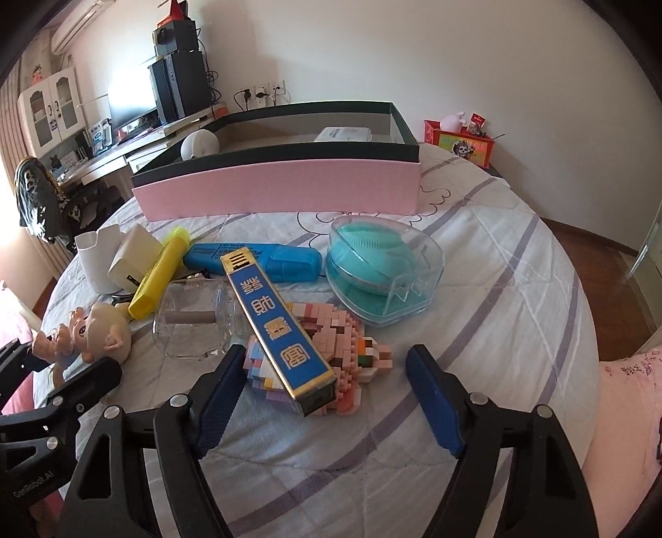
Query: Of the two, pixel <154, 393> and pixel <472, 147>, which is closest to the camera?
Result: pixel <154, 393>
Query: Give the 3D distance separating pixel <123, 365> and pixel <154, 393>. A rough figure will do.
Result: about 37 millimeters
Query: What distance separates pixel <472, 147> from pixel <404, 355>? A rough figure will do.
Result: about 1270 millimeters
Query: Where along the depth axis is pixel <351, 325>, counting from the camera? A rough figure will do.
Result: about 112 millimeters
Query: Which of pixel <123, 365> or pixel <342, 494> is the shorter distance from the camera?
Result: pixel <342, 494>
Query: Estimate the distance from the camera to pixel <366, 409>. A rough figure will do.
Result: about 100 millimeters
